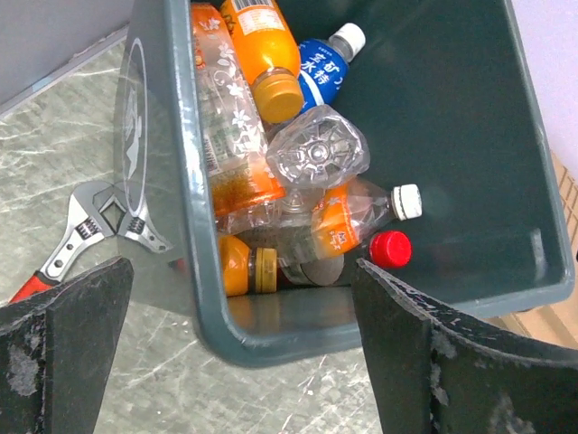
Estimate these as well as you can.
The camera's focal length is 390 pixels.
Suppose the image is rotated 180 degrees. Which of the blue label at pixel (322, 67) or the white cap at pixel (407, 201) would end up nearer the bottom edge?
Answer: the blue label
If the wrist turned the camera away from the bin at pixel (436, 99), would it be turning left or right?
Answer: left
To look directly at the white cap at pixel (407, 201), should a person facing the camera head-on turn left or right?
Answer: left
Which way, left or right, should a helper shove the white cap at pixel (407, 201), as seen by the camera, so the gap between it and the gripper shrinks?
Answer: left
